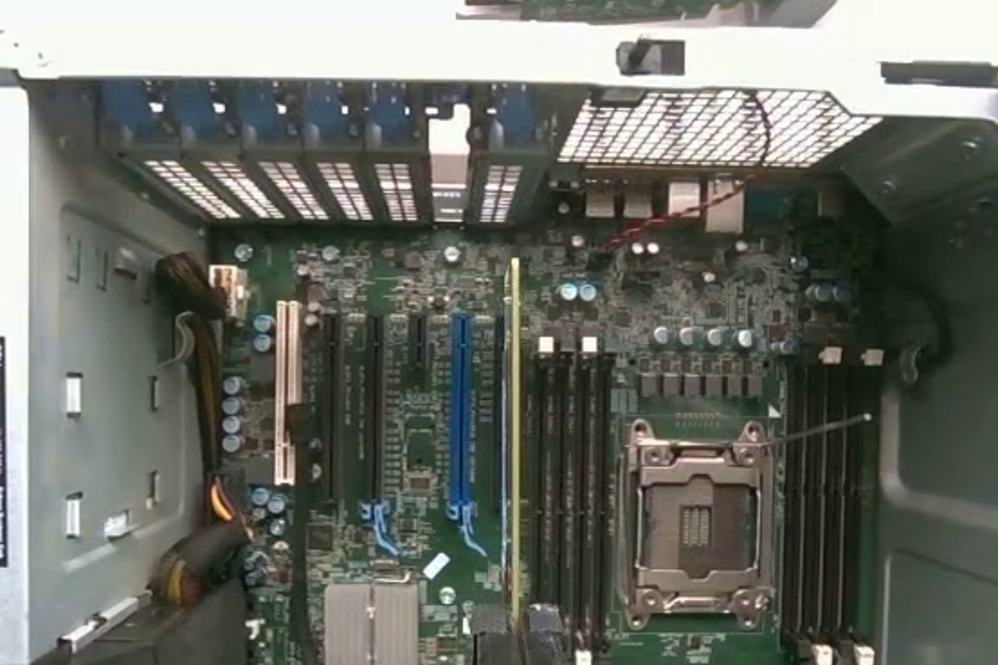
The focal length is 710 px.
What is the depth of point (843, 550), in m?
0.348
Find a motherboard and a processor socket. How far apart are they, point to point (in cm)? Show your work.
Motherboard: at (672, 381), depth ≈ 33.8 cm
Processor socket: at (696, 501), depth ≈ 34.4 cm
Difference across the image ≈ 6.0 cm
Depth difference = 34.4 - 33.8 = 0.6 cm
Straight-line distance = sqrt(difference across the image^2 + depth difference^2) = sqrt(6.0^2 + 0.6^2) = 6.0 cm
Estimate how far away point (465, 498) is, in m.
0.334
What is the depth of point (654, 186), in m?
0.330
